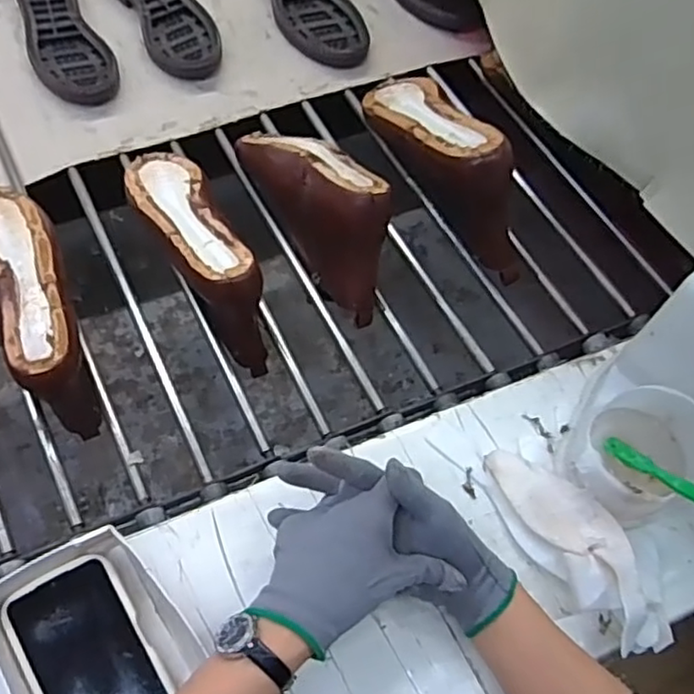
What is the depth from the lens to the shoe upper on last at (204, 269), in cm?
66.3
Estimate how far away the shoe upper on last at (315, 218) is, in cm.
66.8
